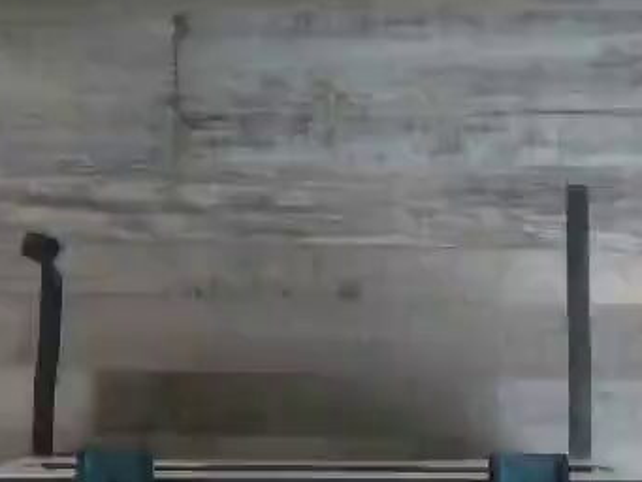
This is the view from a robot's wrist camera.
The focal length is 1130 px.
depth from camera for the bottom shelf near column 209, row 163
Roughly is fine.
I can't find the bottom shelf in this picture.
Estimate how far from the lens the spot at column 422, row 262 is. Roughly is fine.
The camera is 39 inches from the spot at column 422, row 262.
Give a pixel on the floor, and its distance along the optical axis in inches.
column 373, row 211, 39 inches
